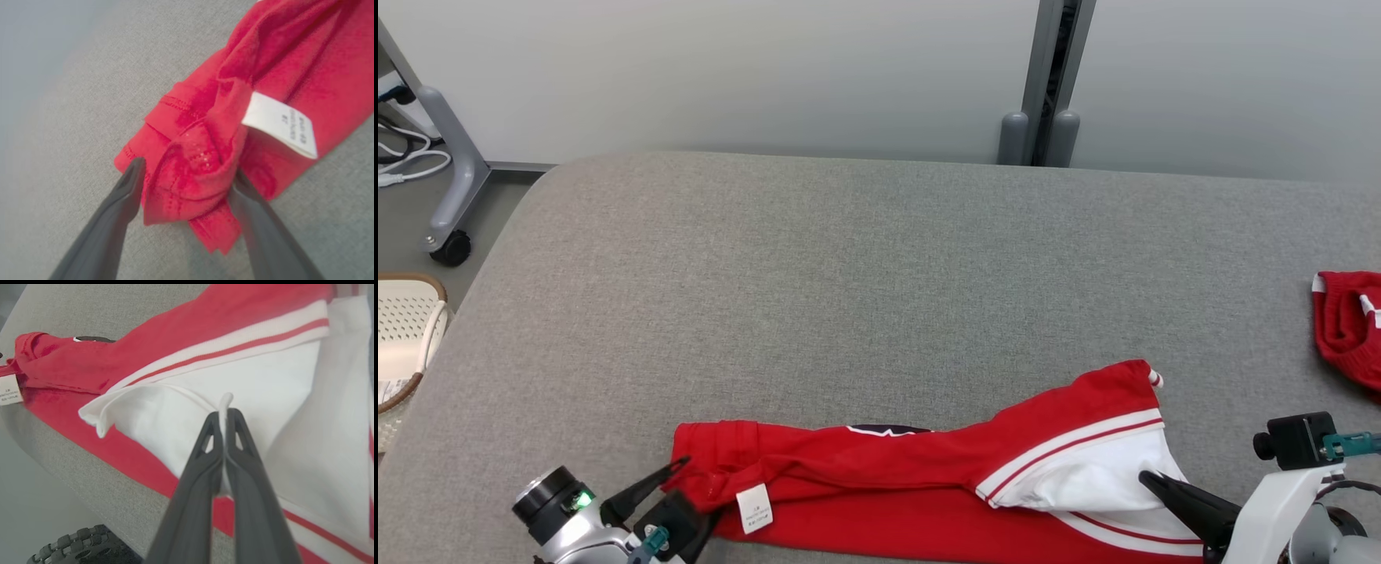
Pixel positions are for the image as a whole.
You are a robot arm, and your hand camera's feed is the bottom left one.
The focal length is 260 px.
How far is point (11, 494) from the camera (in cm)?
96.8
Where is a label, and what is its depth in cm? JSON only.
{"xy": [8, 390], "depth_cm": 27.9}
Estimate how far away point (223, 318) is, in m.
0.16
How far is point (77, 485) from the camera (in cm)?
23.4
